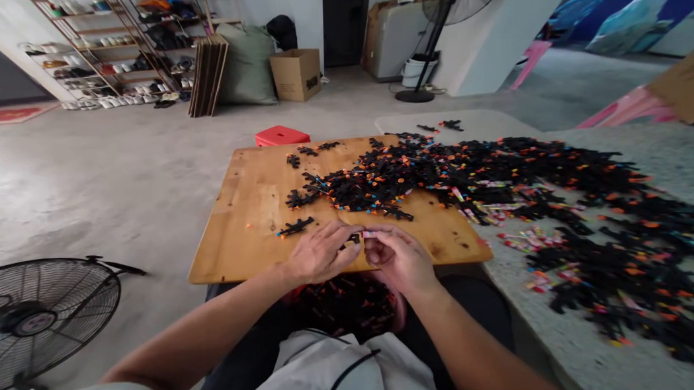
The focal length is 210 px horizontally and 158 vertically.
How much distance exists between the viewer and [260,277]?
0.306 m

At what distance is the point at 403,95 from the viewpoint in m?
2.633

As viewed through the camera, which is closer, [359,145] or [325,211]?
[325,211]

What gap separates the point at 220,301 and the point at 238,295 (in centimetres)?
2.6

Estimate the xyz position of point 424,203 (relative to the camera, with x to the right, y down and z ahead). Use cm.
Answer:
(20.6, 3.2, 62.3)

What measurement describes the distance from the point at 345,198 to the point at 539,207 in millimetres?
524

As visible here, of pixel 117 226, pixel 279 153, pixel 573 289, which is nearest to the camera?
pixel 573 289

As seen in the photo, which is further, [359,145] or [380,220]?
[359,145]

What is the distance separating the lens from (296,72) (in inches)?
85.34

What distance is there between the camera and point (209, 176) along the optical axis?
4.373 feet

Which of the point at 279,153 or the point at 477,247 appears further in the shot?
the point at 279,153

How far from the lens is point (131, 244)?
94.6 centimetres

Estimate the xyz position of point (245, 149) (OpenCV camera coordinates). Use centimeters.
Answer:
(-43.0, -25.3, 82.6)

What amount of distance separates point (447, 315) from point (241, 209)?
21.35 inches

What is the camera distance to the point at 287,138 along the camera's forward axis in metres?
1.167

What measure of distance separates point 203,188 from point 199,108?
64.88 inches

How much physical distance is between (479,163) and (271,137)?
103.0 centimetres

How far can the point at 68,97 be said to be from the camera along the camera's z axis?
1974mm

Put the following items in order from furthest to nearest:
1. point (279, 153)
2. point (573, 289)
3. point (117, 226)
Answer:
1. point (117, 226)
2. point (279, 153)
3. point (573, 289)

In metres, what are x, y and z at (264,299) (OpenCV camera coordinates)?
(-0.125, 0.210, 0.299)

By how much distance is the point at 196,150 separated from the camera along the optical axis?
5.192ft

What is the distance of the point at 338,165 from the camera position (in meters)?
0.738

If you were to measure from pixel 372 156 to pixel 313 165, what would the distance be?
20.6 cm
